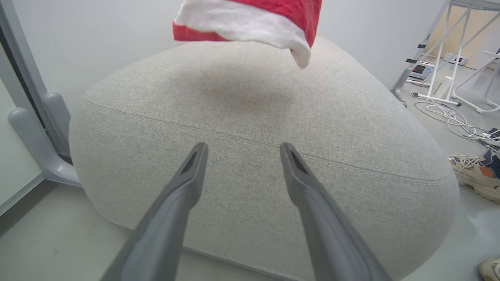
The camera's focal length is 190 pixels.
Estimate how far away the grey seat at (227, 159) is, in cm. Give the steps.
Physical size ≈ 49.4 cm
Edges: (72, 159), (444, 159)
Size in the image = 444 - 72 = 372 px
Distance from the camera = focal length * physical size / size in the image = 190 * 49.4 / 372 = 25.2 cm
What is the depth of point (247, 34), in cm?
15.7
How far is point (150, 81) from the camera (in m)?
0.264
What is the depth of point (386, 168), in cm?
19.8
